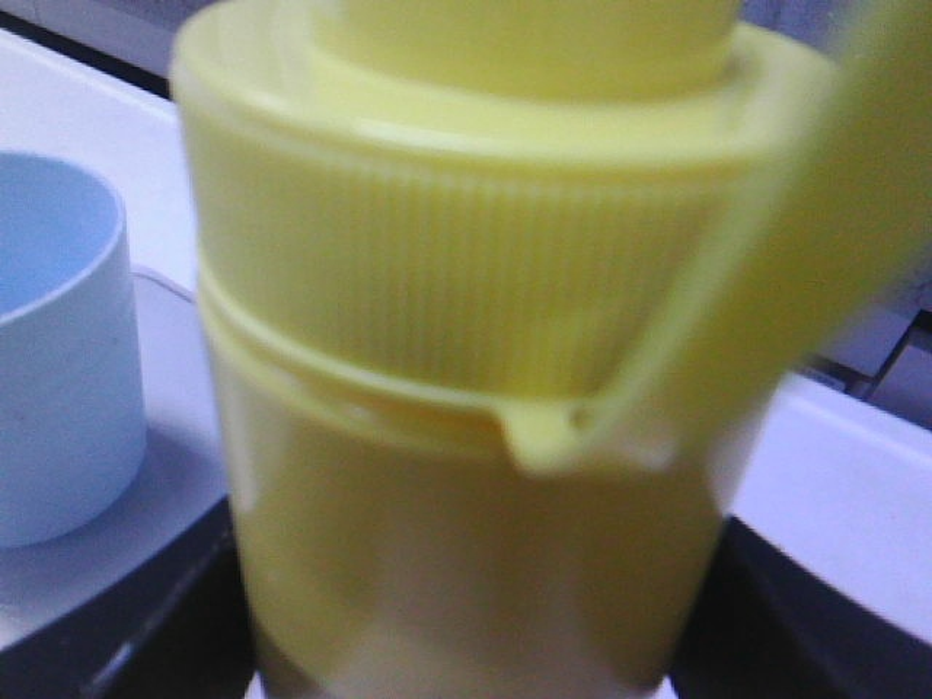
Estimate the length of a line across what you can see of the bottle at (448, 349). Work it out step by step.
Real size ≈ 5.8 cm
Edges: (210, 349), (816, 349)
Size in the image = 816 - 210 = 606 px
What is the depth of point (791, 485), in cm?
28.5
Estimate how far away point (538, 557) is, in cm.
6.3
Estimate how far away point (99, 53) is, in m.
0.493
